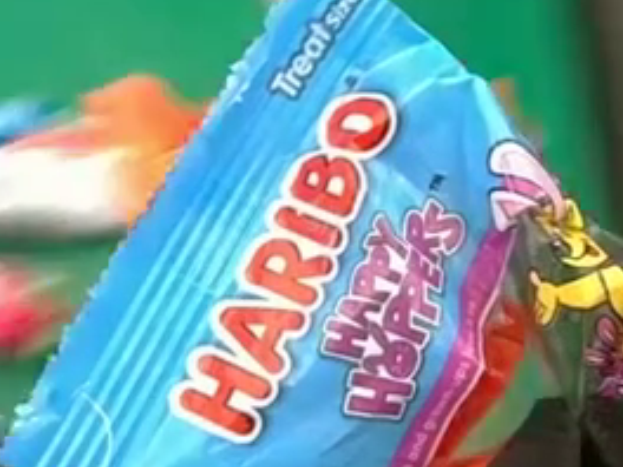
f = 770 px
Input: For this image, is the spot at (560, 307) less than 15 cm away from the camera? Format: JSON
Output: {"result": true}
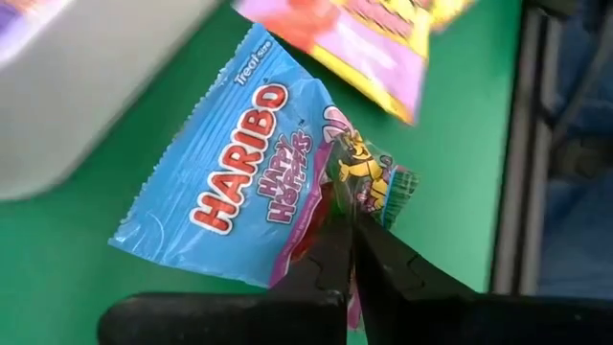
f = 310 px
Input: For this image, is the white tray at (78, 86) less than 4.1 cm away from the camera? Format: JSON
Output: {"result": false}
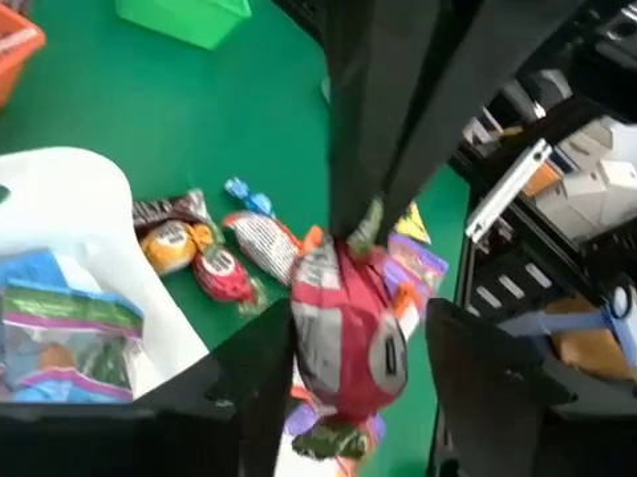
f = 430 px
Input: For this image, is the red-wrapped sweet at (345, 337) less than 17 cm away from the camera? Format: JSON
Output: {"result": true}
